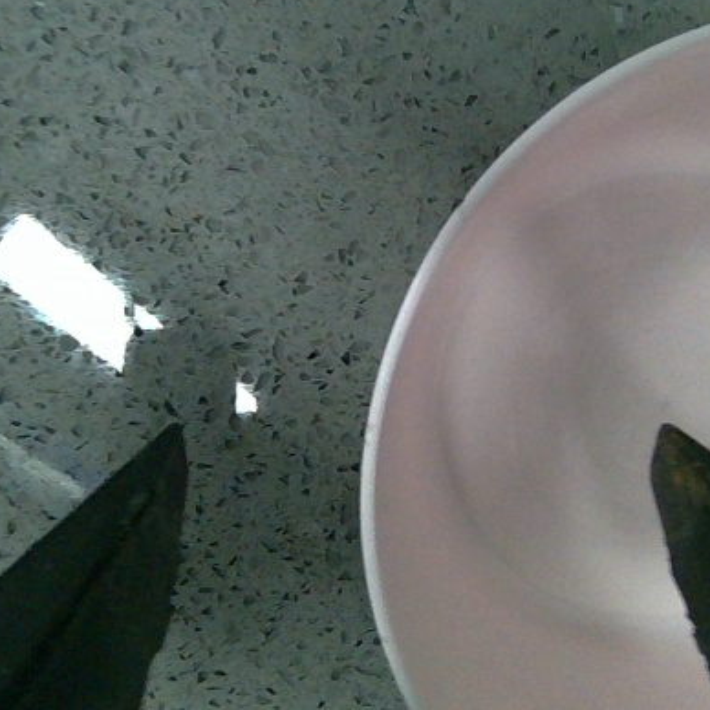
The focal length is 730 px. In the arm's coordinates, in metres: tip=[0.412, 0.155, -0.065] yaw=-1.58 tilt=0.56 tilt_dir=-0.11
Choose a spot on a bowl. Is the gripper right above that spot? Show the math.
Bowl: at (694, 251)
Where the gripper would land: (380, 411)
Error right in the image ≈ 0.055 m
Error up in the image ≈ 0.030 m
Image right, in the arm's axes = (cos(yaw), sin(yaw)) = (cos(-1.58), sin(-1.58)) = (-0.009, -1.000)
Image up, in the arm's axes = (-sin(yaw), cos(yaw)) = (1.000, -0.009)
Move = error right × image right + error up × image up = 0.055 × (-0.009, -1.000) + 0.030 × (1.000, -0.009) = (0.030, -0.055) m
Target = tip + move = (0.412, 0.155) + (0.030, -0.055) = (0.442, 0.100) m
Distance to move = √(0.030² + (-0.055)²) = 0.063 m
Lined up (within 0.02 m)? 0.063 ≥ 0.02, so no
